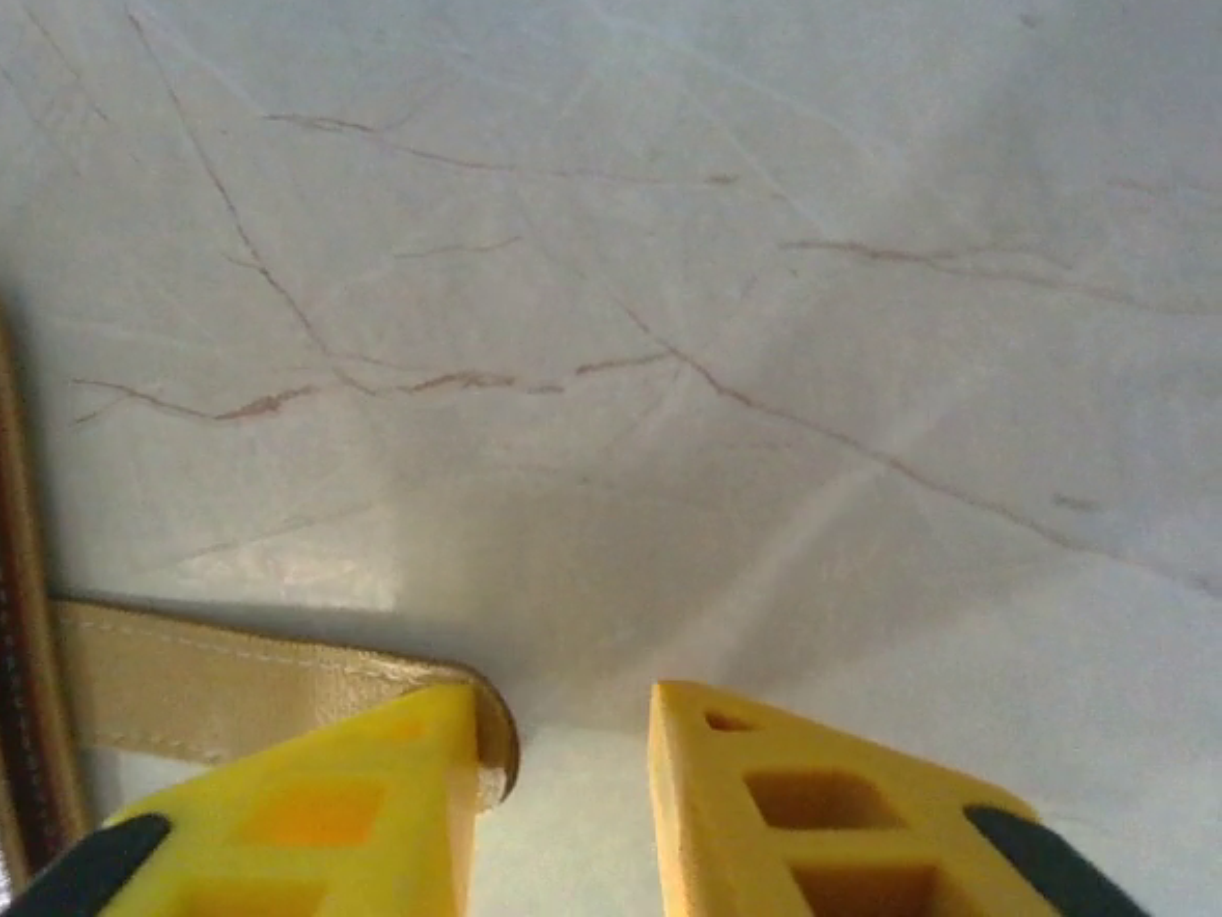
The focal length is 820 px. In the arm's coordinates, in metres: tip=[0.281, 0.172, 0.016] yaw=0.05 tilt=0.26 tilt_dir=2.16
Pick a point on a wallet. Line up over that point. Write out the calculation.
Wallet: pixel (15, 677)
Where the gripper would land: (567, 704)
Offset right in the picture ≈ -0.070 m
Offset up in the picture ≈ 0.001 m
Picture right, in the arm's axes = (cos(yaw), sin(yaw)) = (cos(0.05), sin(0.05)) = (0.999, 0.050)
Picture up, in the arm's axes = (-sin(yaw), cos(yaw)) = (-0.050, 0.999)
Move = offset right × picture right + offset up × picture up = -0.070 × (0.999, 0.050) + 0.001 × (-0.050, 0.999) = (-0.070, -0.003) m
Goal = tip + move = (0.281, 0.172) + (-0.070, -0.003) = (0.211, 0.169) m
Length of the move = √((-0.070)² + (-0.003)²) = 0.070 m
Lined up to begin with (within 0.02 m)? 0.070 ≥ 0.02, so no
